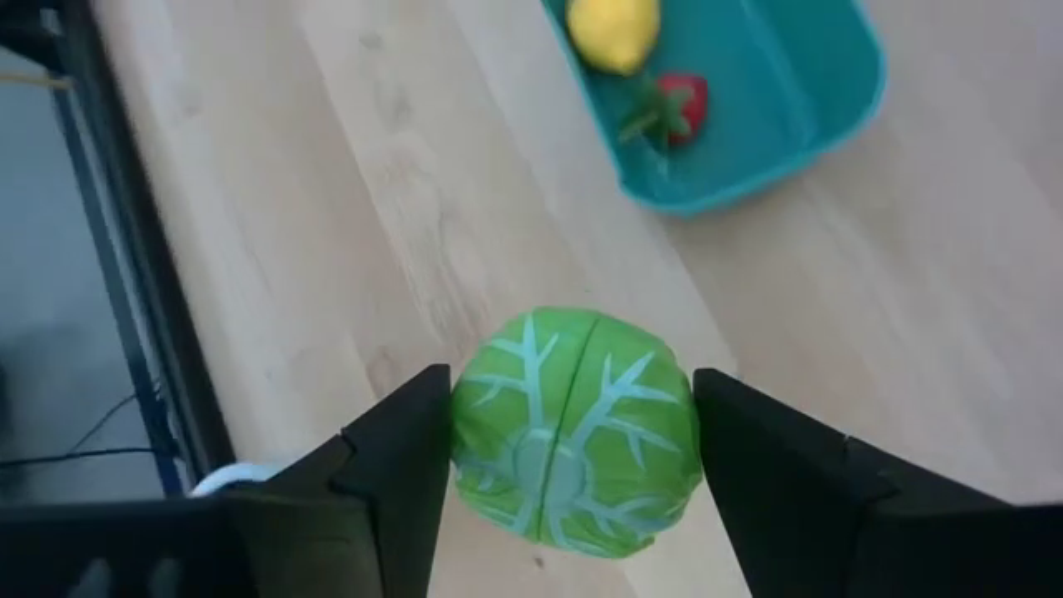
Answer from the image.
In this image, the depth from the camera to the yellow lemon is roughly 242 millimeters.
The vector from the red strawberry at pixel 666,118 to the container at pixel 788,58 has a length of 65 millimeters.
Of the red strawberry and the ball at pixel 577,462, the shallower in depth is the ball.
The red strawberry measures 33 millimeters across.
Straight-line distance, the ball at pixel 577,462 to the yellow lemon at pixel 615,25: 218 millimeters.
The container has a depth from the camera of 250 millimeters.
